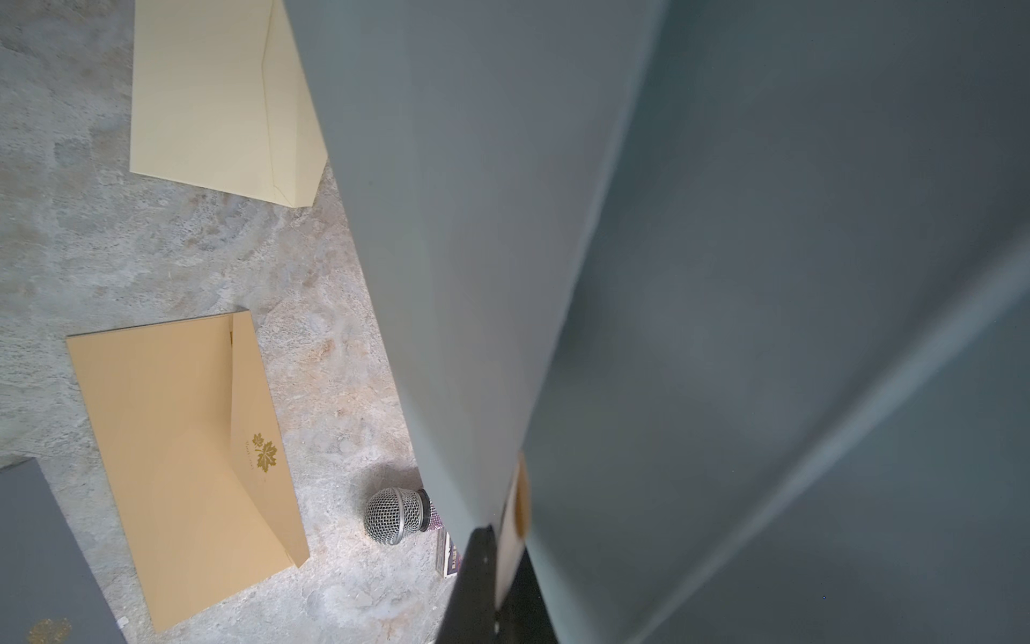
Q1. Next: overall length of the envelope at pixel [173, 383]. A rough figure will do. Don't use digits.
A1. Two hundred seventeen millimetres

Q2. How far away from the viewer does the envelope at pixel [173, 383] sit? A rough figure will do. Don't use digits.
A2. Two hundred eighty millimetres

